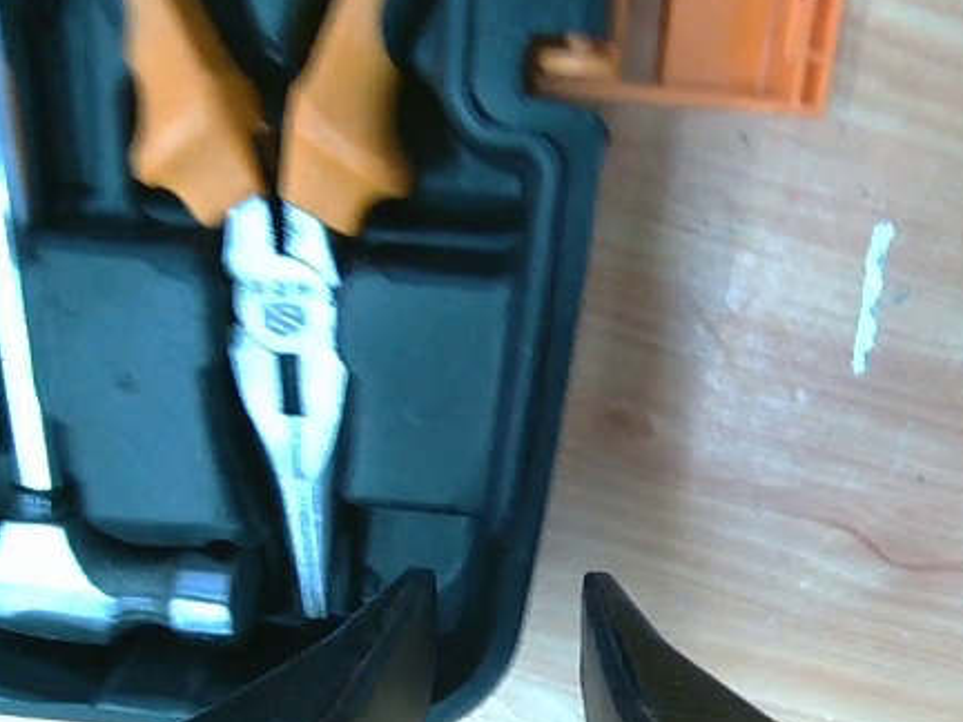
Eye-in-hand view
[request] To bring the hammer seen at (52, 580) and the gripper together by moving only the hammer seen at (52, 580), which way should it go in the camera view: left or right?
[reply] right
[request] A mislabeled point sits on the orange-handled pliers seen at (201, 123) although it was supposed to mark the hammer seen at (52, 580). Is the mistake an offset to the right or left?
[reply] right
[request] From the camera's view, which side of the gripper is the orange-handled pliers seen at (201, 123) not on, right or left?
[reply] right
